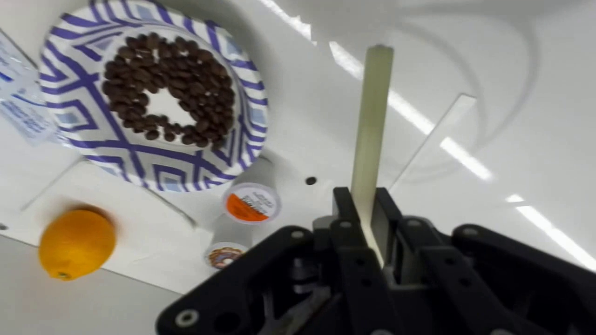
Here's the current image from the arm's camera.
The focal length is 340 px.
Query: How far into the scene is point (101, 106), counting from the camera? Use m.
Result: Roughly 0.260 m from the viewpoint.
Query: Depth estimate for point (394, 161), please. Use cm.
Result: I'd say 31.9 cm.
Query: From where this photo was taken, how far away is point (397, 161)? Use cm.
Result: I'd say 31.9 cm.
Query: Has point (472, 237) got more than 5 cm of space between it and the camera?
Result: yes
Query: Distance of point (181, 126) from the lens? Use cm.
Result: It's 28.4 cm away.
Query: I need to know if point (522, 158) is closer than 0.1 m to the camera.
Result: no
